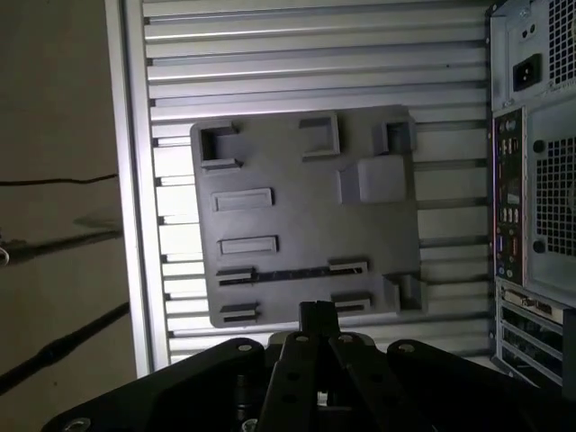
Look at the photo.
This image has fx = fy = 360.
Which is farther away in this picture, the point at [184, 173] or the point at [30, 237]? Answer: point at [30, 237]
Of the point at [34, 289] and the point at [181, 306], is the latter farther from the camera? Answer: no
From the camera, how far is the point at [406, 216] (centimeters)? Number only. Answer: 35.5
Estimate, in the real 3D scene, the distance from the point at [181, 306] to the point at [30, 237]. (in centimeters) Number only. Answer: 111.0
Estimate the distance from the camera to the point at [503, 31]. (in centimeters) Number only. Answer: 33.6
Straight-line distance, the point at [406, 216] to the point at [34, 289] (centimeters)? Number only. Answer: 129.6
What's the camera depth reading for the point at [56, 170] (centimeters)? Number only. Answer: 116.4
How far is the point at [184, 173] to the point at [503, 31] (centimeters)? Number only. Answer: 33.8
